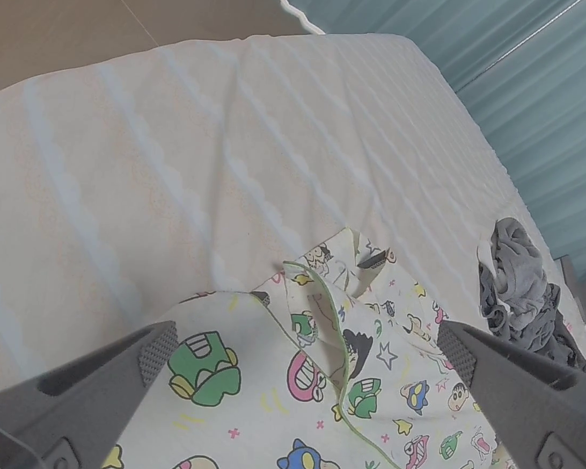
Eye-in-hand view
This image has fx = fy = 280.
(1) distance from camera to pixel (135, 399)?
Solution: roughly 7.5 cm
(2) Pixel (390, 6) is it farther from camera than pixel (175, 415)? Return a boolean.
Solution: true
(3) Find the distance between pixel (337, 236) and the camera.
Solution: roughly 30.0 cm
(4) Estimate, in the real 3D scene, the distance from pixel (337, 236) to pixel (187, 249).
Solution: roughly 16.0 cm
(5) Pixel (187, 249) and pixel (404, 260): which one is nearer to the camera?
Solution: pixel (187, 249)
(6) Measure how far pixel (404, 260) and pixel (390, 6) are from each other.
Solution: roughly 142.5 cm
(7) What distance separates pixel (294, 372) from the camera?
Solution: roughly 20.1 cm
